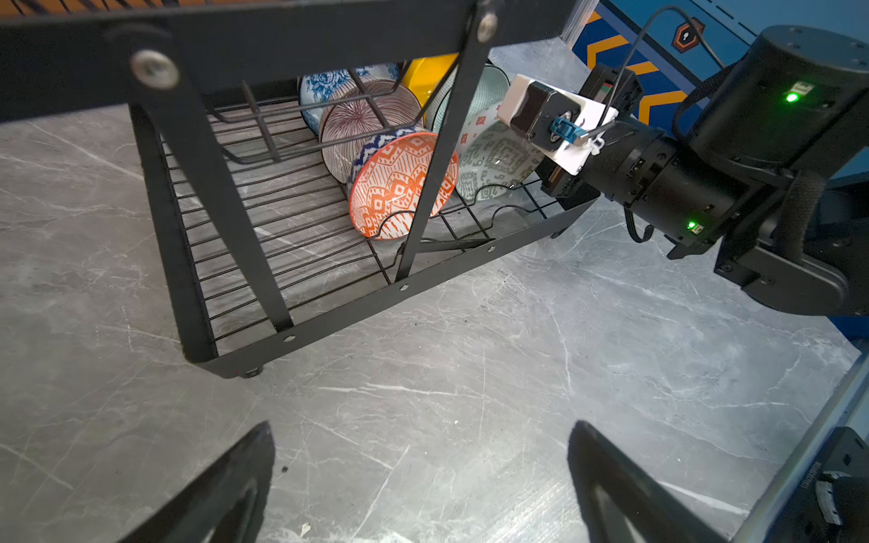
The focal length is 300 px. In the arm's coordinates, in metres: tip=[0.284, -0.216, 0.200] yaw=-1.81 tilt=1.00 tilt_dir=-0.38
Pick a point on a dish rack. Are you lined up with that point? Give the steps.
Dish rack: pixel (291, 251)
Spot straight below the gripper: (372, 448)
Offset right in the picture ≈ -0.095 m
Offset up in the picture ≈ 0.166 m
Picture right, in the arm's axes = (cos(yaw), sin(yaw)) = (cos(-1.81), sin(-1.81)) = (-0.237, -0.972)
Picture up, in the arm's axes = (-sin(yaw), cos(yaw)) = (0.972, -0.237)
Move = offset right × picture right + offset up × picture up = -0.095 × (-0.237, -0.972) + 0.166 × (0.972, -0.237) = (0.184, 0.053) m
Target = tip + move = (0.284, -0.216) + (0.184, 0.053) = (0.468, -0.163) m
Length of the move = √(0.184² + 0.053²) = 0.191 m
Lined up (within 0.02 m)? 0.191 ≥ 0.02, so no
